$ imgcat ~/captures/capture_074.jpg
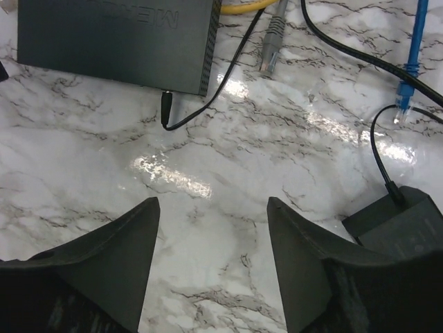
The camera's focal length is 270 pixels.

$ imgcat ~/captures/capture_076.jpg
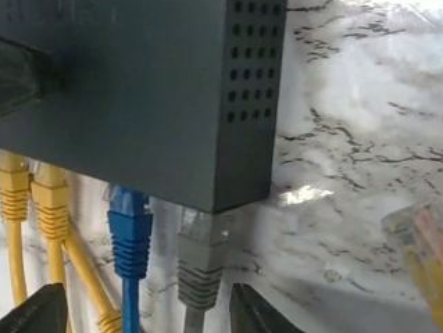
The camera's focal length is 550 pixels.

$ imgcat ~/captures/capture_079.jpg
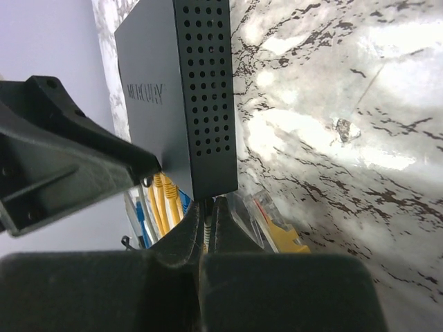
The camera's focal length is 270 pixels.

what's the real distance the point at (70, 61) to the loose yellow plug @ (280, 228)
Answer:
63.0 cm
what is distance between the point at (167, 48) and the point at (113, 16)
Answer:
30.1 cm
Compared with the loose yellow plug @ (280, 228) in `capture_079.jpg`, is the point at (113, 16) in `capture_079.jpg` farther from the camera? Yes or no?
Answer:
yes
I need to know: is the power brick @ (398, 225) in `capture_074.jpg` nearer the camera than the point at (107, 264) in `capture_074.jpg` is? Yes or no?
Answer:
no
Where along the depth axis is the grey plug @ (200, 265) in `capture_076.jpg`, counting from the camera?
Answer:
15.1 cm
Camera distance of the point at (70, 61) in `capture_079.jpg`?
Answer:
57.1 cm
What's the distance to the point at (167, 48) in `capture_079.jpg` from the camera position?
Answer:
12.1 cm
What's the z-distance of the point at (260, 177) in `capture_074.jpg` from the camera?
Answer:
23.2 cm
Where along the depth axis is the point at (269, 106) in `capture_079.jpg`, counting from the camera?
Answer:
10.5 cm
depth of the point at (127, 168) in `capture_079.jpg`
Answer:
14.9 cm
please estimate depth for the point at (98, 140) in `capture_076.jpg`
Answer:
15.8 cm
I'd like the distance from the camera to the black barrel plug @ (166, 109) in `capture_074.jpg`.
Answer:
21.7 cm
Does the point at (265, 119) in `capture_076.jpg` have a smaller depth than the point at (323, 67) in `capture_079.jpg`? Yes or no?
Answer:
no
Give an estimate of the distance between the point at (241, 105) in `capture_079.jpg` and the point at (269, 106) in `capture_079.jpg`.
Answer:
2.1 cm
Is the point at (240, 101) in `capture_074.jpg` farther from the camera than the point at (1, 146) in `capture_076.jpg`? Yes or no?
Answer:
yes
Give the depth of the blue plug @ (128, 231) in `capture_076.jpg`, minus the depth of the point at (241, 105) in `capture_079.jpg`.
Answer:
4.4 cm
